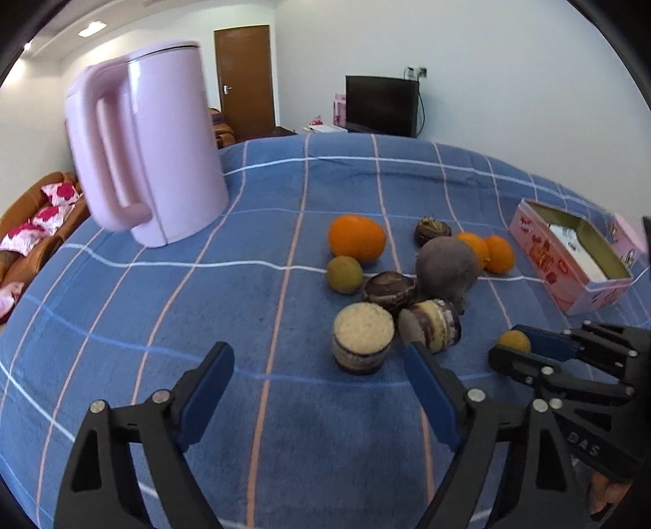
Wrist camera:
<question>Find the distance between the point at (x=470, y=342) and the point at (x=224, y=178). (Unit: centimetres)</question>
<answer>Somewhere around 32.1 cm.</answer>
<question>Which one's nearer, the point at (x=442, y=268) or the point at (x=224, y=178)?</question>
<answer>Should be the point at (x=442, y=268).</answer>
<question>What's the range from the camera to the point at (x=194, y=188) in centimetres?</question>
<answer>I'd say 22.7 cm.</answer>
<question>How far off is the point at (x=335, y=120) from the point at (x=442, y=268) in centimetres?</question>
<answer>Close to 235.1 cm.</answer>
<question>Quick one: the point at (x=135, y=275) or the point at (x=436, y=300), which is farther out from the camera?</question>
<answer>The point at (x=135, y=275) sits farther back.</answer>
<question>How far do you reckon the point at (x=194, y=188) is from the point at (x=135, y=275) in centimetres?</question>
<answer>Straight line: 10.8 cm.</answer>
